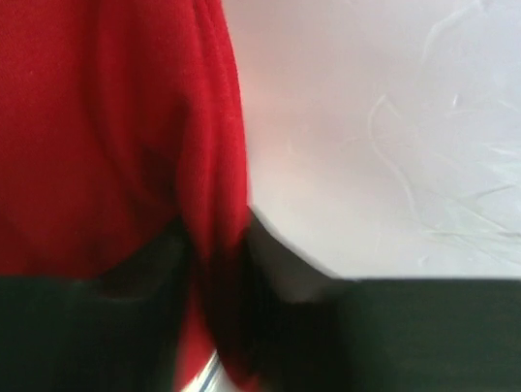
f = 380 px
Along the tool axis, the red cloth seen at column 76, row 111 sits beyond the tool tip by 1.5cm.
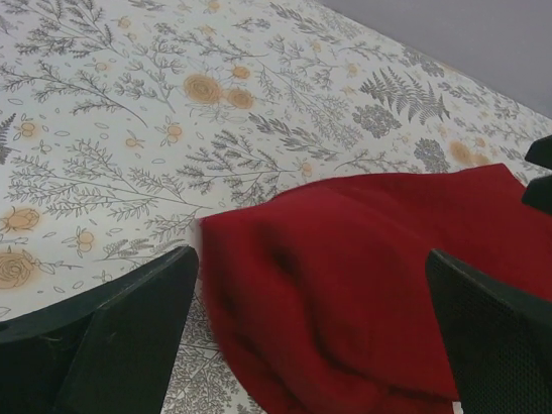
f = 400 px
Along the tool axis, the red cloth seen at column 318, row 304 sits beyond the tool tip by 4.8cm.
